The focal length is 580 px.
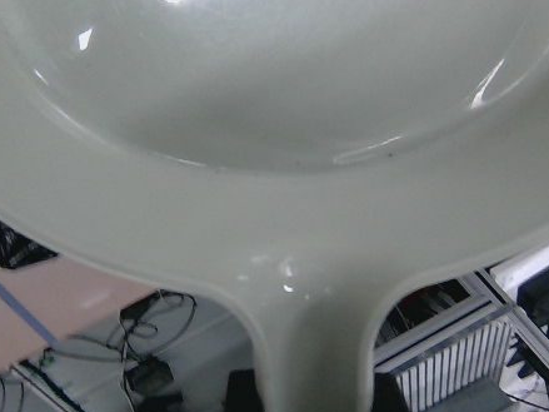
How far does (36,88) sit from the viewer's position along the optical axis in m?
0.18

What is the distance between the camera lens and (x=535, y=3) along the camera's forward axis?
0.18 meters

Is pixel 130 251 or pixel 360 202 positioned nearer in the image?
pixel 130 251

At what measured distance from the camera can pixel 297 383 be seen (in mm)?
139

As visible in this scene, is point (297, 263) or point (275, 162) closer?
point (297, 263)

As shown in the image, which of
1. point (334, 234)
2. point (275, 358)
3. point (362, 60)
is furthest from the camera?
point (362, 60)

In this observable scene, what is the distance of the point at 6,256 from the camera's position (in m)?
0.41

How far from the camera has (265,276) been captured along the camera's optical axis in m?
0.15

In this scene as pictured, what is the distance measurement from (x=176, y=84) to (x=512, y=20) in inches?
4.29

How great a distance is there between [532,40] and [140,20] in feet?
0.41

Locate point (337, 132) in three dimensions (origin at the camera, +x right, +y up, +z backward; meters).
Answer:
(0.021, 0.025, -0.194)

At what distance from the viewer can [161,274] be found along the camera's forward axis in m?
0.15

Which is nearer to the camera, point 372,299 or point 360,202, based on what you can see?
point 372,299

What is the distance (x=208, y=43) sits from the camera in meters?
0.19

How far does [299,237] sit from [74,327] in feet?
1.80

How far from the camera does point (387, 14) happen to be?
186mm

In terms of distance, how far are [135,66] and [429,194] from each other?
0.10 metres

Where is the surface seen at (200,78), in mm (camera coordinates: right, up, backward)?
(-24, 42, -190)

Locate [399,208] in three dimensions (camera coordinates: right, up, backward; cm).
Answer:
(3.7, -0.1, -17.1)

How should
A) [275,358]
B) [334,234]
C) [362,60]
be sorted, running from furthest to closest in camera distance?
1. [362,60]
2. [334,234]
3. [275,358]

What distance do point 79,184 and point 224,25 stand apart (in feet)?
0.22

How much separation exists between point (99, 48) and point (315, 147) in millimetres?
77

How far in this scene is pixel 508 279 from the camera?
4.214 feet
